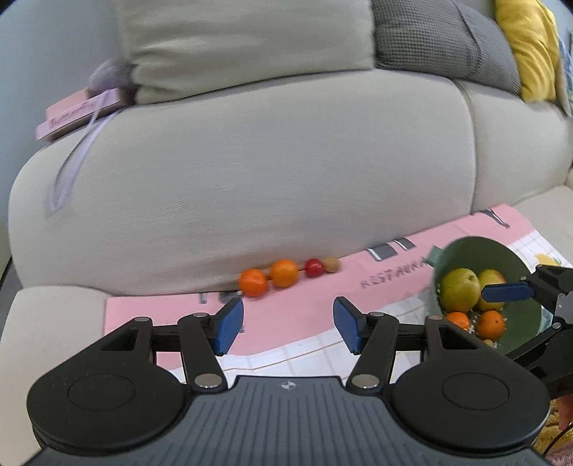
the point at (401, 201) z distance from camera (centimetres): 43
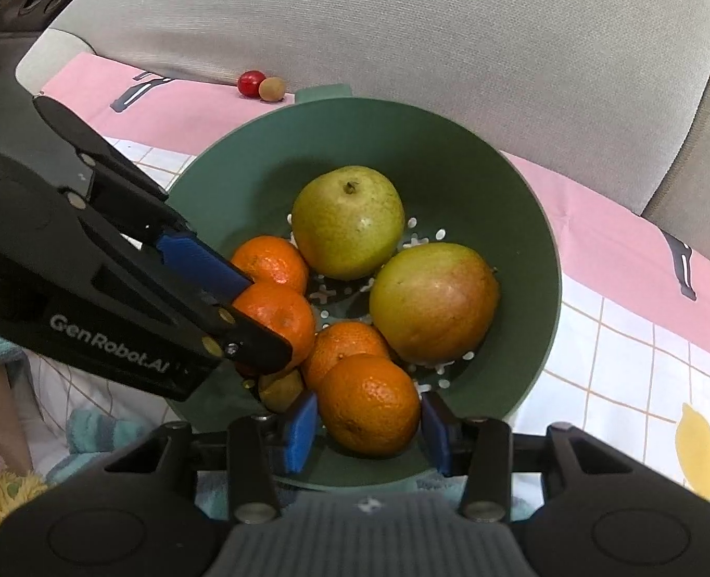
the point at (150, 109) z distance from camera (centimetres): 32
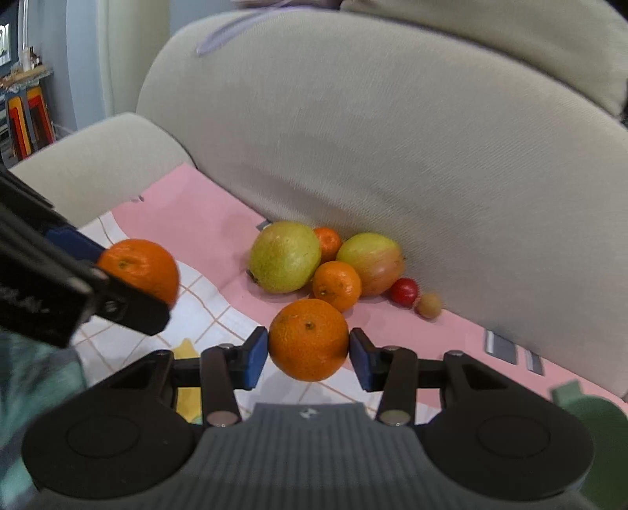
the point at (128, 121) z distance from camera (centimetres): 38
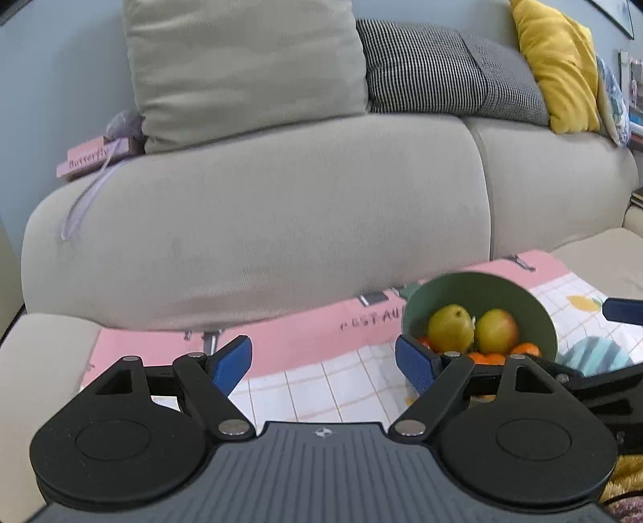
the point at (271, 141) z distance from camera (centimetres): 44
